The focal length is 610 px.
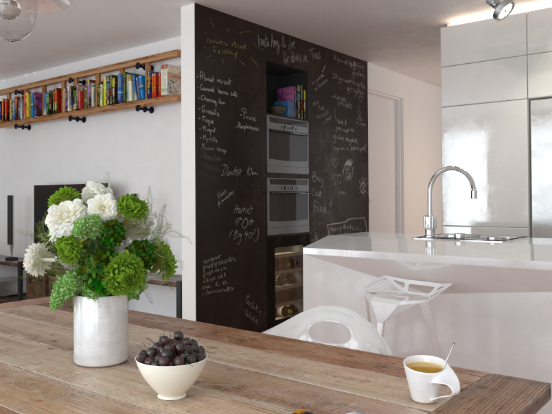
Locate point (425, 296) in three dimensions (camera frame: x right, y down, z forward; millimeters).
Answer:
(652, 392, 2696)

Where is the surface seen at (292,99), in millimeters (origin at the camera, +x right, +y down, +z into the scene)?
(145, -925, 5237)

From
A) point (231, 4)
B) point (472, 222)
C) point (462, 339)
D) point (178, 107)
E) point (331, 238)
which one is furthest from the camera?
point (178, 107)

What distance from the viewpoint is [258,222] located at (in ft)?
15.7

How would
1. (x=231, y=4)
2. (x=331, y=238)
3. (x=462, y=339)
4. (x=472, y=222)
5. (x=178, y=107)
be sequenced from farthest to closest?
(x=178, y=107) → (x=472, y=222) → (x=231, y=4) → (x=331, y=238) → (x=462, y=339)

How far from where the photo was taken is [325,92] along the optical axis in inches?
219

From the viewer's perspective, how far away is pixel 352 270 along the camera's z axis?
10.1 ft

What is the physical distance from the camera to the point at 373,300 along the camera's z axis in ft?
8.71

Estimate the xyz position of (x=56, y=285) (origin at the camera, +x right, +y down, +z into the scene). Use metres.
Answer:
(-0.52, 0.19, 1.42)

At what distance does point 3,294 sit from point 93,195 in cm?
548

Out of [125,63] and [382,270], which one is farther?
[125,63]

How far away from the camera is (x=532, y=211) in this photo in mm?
4354

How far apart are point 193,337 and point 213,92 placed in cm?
290

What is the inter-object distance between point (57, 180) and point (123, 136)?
3.78 ft

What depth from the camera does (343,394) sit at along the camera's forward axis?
1.25 metres

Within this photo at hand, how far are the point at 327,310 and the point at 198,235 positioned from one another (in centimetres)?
204

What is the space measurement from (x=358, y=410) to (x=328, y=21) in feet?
13.2

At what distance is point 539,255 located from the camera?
8.63 ft

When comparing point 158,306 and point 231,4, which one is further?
point 158,306

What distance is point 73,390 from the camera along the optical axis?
1.27 meters

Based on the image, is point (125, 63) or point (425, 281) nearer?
point (425, 281)

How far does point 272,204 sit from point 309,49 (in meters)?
1.48

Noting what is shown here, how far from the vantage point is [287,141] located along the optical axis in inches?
200
